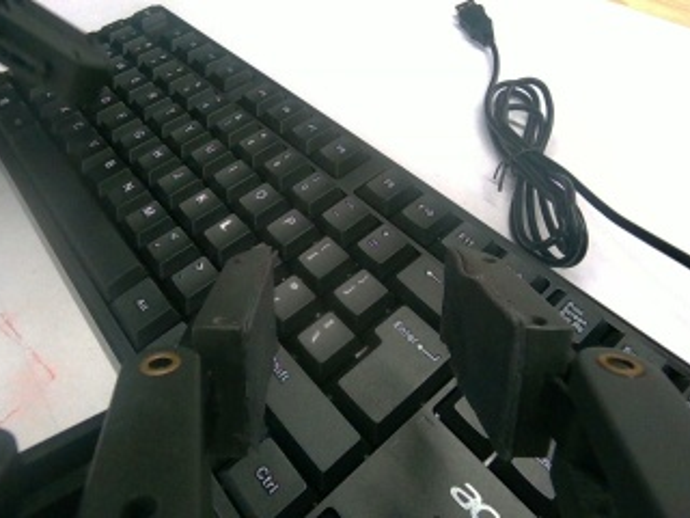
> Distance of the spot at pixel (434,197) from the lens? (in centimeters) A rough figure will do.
18 centimeters
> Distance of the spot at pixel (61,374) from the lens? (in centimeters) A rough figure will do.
16 centimeters
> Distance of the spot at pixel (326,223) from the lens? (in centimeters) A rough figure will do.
17 centimeters
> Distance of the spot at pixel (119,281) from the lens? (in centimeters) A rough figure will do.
16 centimeters
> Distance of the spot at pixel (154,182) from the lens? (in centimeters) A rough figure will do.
19 centimeters
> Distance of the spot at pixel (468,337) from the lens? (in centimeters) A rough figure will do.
9 centimeters
